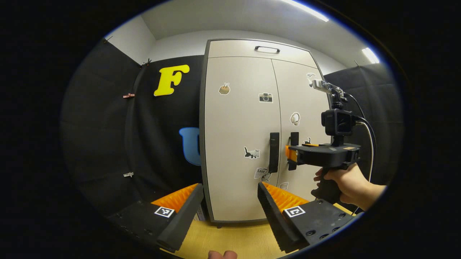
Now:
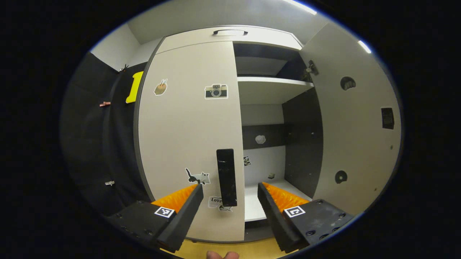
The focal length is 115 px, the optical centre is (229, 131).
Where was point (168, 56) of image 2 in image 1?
[223, 63]
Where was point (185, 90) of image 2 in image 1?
[245, 94]
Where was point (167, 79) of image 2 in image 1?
[229, 83]
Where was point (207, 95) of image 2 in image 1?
[260, 99]
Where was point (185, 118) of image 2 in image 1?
[246, 113]
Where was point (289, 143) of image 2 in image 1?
hidden
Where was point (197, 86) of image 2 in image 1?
[253, 92]
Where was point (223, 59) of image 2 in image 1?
[267, 74]
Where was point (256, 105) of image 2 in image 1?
hidden
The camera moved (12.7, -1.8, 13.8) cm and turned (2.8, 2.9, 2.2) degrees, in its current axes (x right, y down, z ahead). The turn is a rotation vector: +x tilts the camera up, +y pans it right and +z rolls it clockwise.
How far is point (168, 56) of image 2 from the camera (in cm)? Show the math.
Match in image 1: (223, 63)
Lens distortion: too large to triangulate
Estimated depth ≈ 23.1 cm
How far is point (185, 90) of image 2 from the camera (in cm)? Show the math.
Match in image 1: (245, 94)
Lens distortion: too large to triangulate
Estimated depth ≈ 23.1 cm
